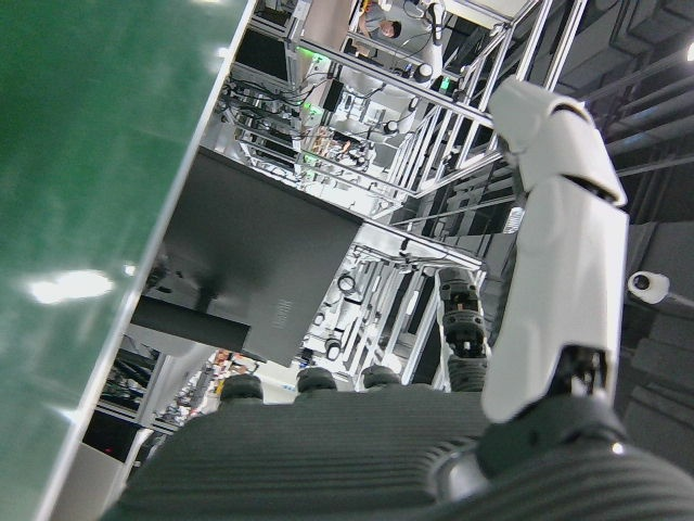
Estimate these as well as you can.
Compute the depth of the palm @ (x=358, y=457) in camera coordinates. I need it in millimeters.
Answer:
84 millimetres
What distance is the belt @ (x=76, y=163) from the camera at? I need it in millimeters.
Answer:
229 millimetres
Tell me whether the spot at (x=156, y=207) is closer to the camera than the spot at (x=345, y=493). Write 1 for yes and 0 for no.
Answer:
0
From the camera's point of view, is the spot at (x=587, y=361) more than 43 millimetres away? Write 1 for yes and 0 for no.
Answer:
1
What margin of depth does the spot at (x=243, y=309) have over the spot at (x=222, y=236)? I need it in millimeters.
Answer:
139 millimetres
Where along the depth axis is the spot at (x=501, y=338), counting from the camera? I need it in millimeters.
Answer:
83 millimetres
